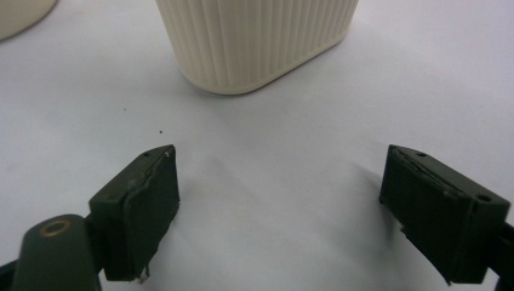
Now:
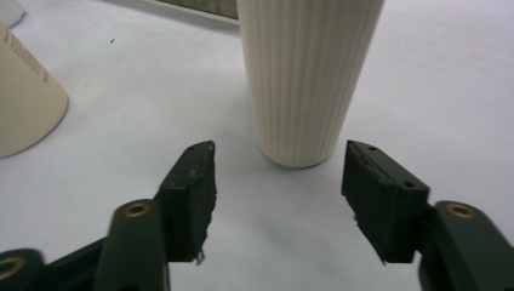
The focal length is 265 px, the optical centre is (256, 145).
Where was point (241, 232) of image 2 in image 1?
[290, 187]
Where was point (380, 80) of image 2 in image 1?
[488, 15]
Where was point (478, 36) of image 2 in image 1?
out of view
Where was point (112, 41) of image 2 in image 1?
out of view
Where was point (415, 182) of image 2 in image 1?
on the gripper
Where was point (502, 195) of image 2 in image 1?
out of view
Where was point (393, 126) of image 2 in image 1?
[509, 75]
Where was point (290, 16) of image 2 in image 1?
out of view
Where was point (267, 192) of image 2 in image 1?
[328, 138]
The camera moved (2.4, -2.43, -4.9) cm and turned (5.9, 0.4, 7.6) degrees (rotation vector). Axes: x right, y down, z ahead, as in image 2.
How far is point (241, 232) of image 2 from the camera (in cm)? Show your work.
Same point in image 1: (290, 187)
Lens distortion: small
Corrected for the turn = (290, 187) rotated by (-5.9, -0.4, -7.6) degrees = (296, 211)
Parallax in x = 296 - 241 = 55 px
Pixels from centre = 296 - 256 = 40 px
Depth = (focal length × move right - pixels from centre × move ahead) / parallax = (265 × 2.4 - 40 × (-4.9)) / 55 = (636 - (-196)) / 55 = 832 / 55 = 15.1 cm
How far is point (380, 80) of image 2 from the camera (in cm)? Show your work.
Same point in image 1: (488, 15)
Lens distortion: small
Corrected for the turn = (488, 15) rotated by (-5.9, -0.4, -7.6) degrees = (457, 21)
Parallax in x = 457 - 380 = 77 px
Pixels from centre = 457 - 256 = 201 px
Depth = (focal length × move right - pixels from centre × move ahead) / parallax = (265 × 2.4 - 201 × (-4.9)) / 77 = (636 - (-984.9)) / 77 = 1620.9 / 77 = 21.1 cm
